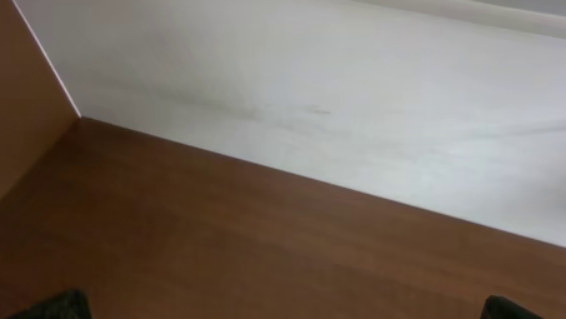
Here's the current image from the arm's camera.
Find which of the point at (401,229) and the point at (225,18) lies farther from the camera. Answer: the point at (401,229)
Tell me the distance from the camera to the point at (462,6). Measure in metres. Answer: 0.460 metres
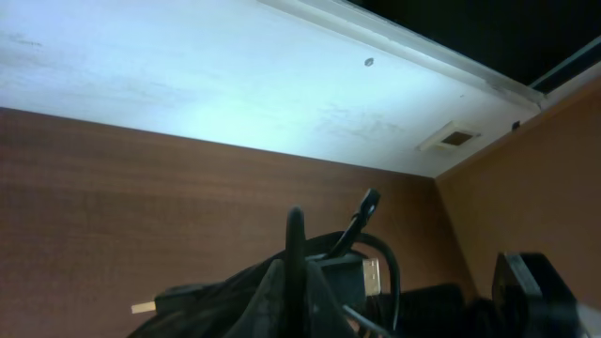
Find which of the point at (248,318) and the point at (239,157) lies farther from the camera. Answer: the point at (239,157)
Tell me the distance from the camera to the point at (428,45). Measure in metres. Answer: 0.612 metres
